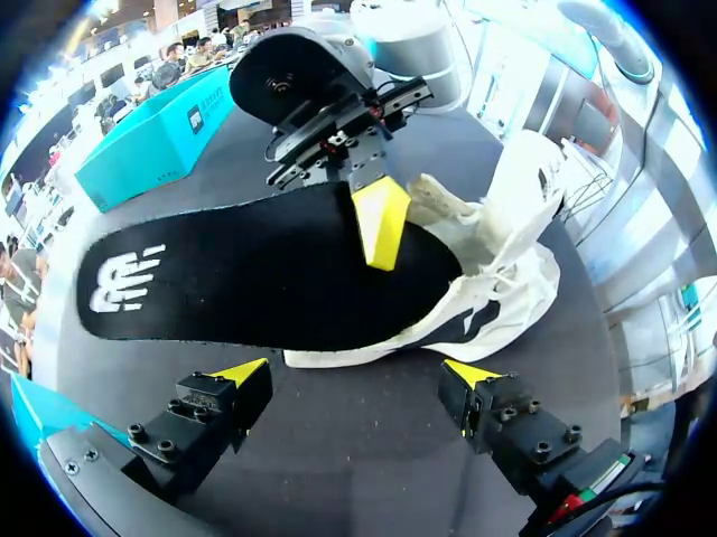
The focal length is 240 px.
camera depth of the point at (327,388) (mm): 179
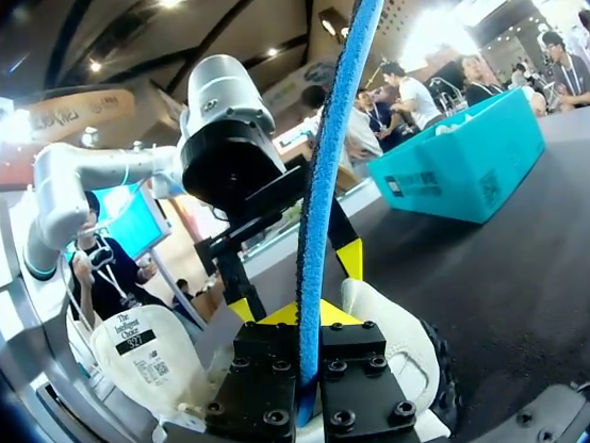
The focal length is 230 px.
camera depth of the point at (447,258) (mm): 241
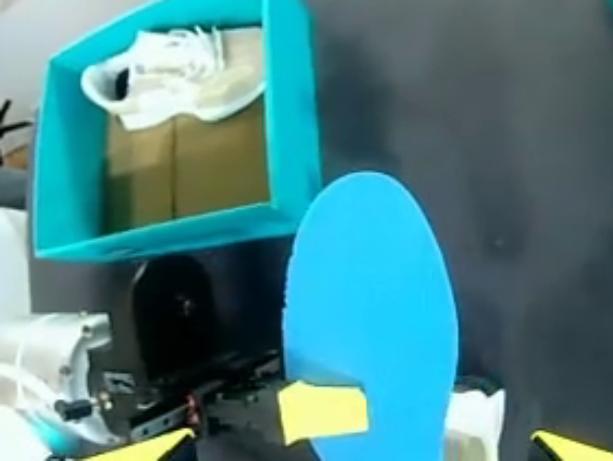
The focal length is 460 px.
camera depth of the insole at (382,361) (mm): 203
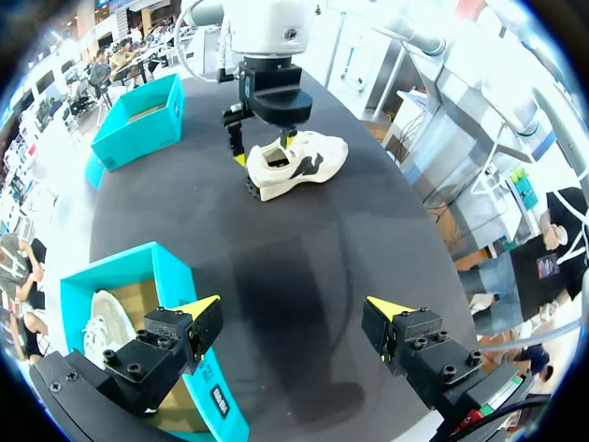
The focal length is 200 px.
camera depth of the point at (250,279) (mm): 364
